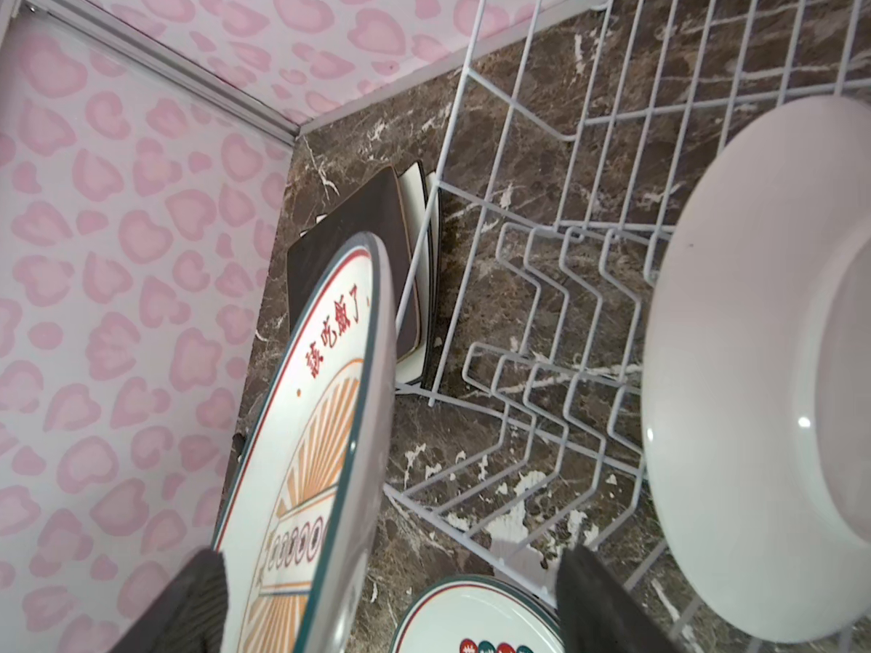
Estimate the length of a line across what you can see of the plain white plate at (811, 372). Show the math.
True span ≈ 19.1 cm
Opposite edges: (802, 641), (831, 96)
Apparent span = sqrt((831 - 802)^2 + (641 - 96)^2) = 546 px
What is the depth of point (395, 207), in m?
0.496
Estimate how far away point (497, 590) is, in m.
0.341
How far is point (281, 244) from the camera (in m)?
0.743
